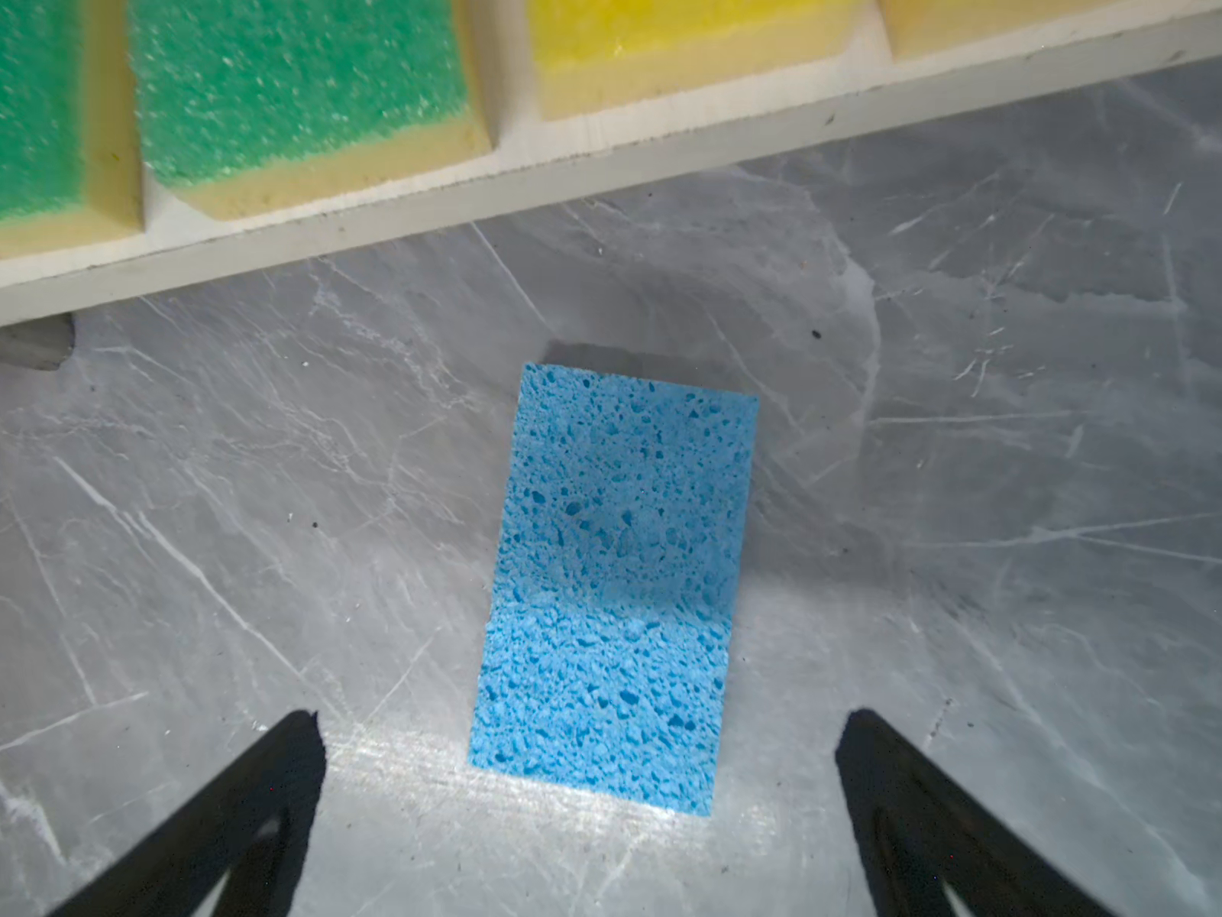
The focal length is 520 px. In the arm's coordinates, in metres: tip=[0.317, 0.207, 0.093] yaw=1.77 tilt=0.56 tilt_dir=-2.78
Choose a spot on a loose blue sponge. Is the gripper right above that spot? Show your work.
Loose blue sponge: at (617, 588)
Spot straight below the gripper: (604, 639)
Offset right in the image ~ 0.005 m
Offset up in the image ~ 0.014 m
Image right, in the arm's axes = (cos(yaw), sin(yaw)) = (cos(1.77), sin(1.77)) = (-0.198, 0.980)
Image up, in the arm's axes = (-sin(yaw), cos(yaw)) = (-0.980, -0.198)
Move = offset right * image right + offset up * image up = 0.005 * (-0.198, 0.980) + 0.014 * (-0.980, -0.198) = (-0.015, 0.002) m
New position = tip + move = (0.317, 0.207) + (-0.015, 0.002) = (0.302, 0.209) m
Length of the move = sqrt((-0.015)**2 + 0.002**2) = 0.015 m
Lined up (within 0.02 m)? 0.015 < 0.02, so yes
